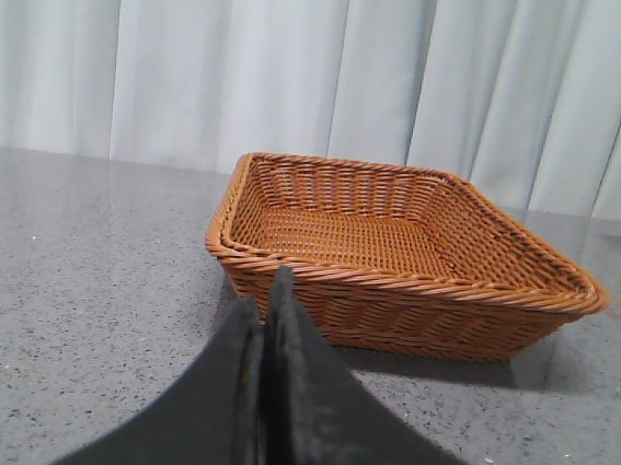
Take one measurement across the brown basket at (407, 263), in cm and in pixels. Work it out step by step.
Physical size ≈ 23.9 cm
Opposite edges: (207, 236), (597, 282)
Apparent size = √((597 - 207)² + (282 - 236)²) = 393 px
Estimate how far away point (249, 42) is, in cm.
73.9
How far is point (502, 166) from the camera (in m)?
0.79
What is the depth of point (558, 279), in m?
0.36
